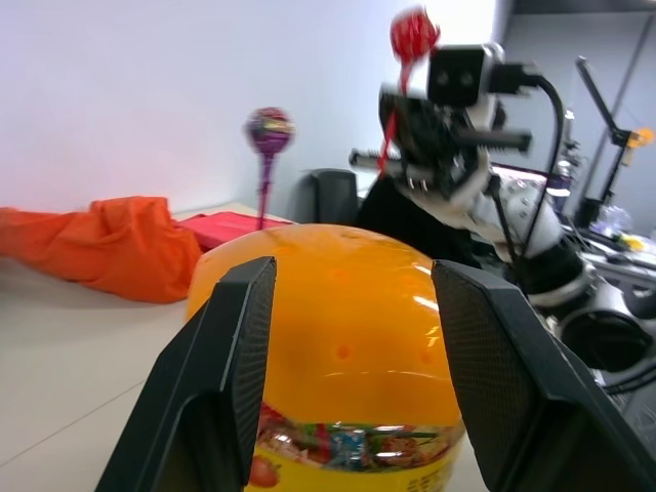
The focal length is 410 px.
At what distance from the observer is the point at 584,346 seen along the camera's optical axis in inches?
13.51

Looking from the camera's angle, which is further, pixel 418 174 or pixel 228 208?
pixel 228 208

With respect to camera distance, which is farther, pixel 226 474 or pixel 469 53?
pixel 469 53

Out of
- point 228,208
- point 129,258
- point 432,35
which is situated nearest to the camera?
point 432,35

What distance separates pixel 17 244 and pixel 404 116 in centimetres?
48.9

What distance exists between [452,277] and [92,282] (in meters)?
0.494

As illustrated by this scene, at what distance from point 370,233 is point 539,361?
148 mm

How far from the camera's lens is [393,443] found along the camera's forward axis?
0.140 meters

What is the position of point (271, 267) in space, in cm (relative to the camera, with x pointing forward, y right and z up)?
(10.3, -1.4, -0.5)

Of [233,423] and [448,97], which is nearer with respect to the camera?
[233,423]

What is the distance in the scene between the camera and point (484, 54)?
254 millimetres

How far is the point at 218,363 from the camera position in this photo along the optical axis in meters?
0.063

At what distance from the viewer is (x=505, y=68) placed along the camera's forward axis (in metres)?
0.256

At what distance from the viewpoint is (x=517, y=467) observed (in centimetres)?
6.5

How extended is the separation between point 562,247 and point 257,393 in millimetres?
343

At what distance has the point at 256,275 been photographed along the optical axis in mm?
84

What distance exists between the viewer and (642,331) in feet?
1.073

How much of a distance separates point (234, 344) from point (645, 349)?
0.385 meters

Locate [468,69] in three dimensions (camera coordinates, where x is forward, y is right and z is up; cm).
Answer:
(26.1, 9.3, 11.6)

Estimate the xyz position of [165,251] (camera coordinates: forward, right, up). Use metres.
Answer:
(0.489, -0.194, -0.005)

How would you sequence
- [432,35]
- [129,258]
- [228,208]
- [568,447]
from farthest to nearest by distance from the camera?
1. [228,208]
2. [129,258]
3. [432,35]
4. [568,447]

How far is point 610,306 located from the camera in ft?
1.104
